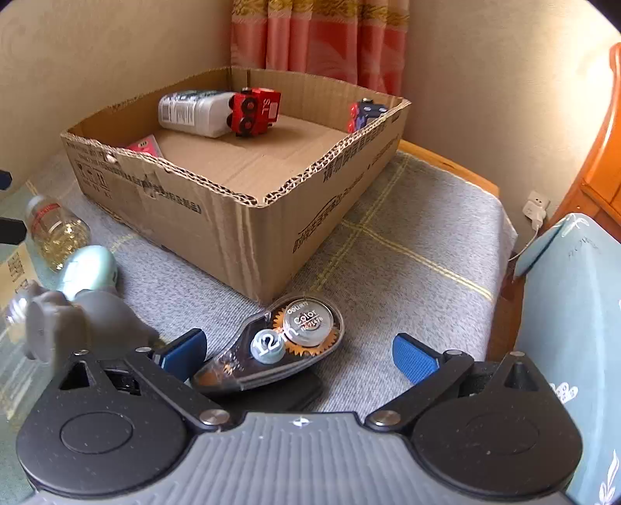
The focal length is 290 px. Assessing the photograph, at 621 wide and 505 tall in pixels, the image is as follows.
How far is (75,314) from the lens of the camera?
0.10 metres

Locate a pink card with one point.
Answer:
[144, 148]

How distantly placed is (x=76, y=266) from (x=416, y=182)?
12.12 inches

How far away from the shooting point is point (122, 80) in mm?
338

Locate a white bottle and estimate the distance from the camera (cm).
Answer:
(192,113), 24.5 cm

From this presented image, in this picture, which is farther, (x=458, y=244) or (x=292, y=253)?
(x=458, y=244)

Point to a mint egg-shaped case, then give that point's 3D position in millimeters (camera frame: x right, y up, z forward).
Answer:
(91, 272), at (-136, -4, 152)

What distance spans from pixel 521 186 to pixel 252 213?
3.457 feet

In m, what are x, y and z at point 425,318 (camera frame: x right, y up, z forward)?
(0.081, -0.033, 0.171)

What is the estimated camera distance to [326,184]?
15.0cm

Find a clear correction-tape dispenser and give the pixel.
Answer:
(280, 346)

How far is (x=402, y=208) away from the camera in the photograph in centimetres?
24.0

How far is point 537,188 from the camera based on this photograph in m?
0.72

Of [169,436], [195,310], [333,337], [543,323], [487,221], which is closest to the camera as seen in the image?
[169,436]

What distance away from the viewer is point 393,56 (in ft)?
2.16

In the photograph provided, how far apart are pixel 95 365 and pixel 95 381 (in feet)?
0.03

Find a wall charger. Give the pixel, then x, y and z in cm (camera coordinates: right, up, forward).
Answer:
(536, 208), at (82.2, 20.3, 74.2)

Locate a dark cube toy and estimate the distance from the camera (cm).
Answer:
(365, 113), 23.3 cm

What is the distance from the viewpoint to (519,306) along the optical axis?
0.68 m

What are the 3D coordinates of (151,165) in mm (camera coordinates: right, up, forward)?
(-76, 51, 126)

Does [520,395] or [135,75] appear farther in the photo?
[135,75]

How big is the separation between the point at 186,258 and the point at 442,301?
174 mm

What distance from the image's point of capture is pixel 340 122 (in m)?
0.30
